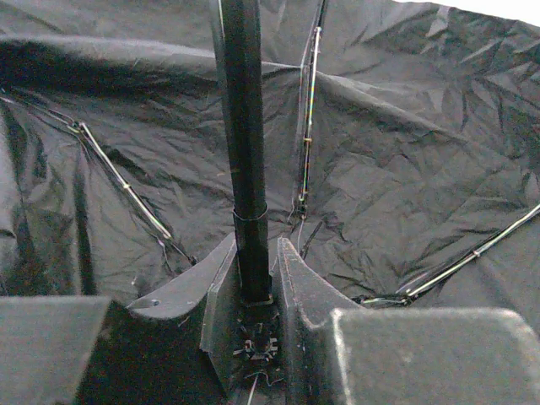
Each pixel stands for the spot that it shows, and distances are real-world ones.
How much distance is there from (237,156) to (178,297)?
0.04 metres

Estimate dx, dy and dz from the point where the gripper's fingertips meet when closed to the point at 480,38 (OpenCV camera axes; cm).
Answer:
(25.8, -22.2, 24.6)

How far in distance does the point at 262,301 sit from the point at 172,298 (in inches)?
2.04

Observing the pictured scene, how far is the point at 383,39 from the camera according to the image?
16.23 inches

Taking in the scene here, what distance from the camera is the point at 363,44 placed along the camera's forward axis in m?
0.42

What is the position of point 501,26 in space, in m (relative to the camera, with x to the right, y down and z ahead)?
(0.270, -0.212, 0.384)

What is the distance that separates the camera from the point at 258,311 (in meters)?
0.12

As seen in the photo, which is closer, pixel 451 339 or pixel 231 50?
pixel 451 339

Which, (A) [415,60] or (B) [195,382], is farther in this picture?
(A) [415,60]

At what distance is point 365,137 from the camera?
411mm

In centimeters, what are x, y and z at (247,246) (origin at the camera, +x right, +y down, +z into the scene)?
(-0.8, 1.3, 10.5)

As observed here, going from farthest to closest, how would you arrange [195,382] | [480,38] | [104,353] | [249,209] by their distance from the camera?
[480,38], [249,209], [195,382], [104,353]

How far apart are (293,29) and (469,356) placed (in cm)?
44.7

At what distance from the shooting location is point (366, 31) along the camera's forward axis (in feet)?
1.36

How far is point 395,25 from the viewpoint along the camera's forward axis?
40.6cm

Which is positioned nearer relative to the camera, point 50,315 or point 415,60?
point 50,315

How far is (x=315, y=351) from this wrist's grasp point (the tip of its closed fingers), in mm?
111

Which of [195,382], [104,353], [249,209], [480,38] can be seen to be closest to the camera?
[104,353]

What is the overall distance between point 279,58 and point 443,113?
0.21 metres

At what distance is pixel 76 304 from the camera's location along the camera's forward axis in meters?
0.03

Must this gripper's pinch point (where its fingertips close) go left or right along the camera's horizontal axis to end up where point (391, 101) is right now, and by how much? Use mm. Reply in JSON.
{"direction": "right", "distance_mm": 152}

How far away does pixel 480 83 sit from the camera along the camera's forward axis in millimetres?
408

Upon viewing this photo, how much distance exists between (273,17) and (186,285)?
0.41 m

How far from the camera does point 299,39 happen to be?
0.41m

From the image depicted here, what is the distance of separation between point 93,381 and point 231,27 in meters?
0.06

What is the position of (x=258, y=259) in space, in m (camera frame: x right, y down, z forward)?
(-0.005, 0.017, 0.109)

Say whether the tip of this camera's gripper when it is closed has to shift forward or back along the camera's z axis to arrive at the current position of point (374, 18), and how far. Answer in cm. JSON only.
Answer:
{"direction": "forward", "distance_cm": 26.2}
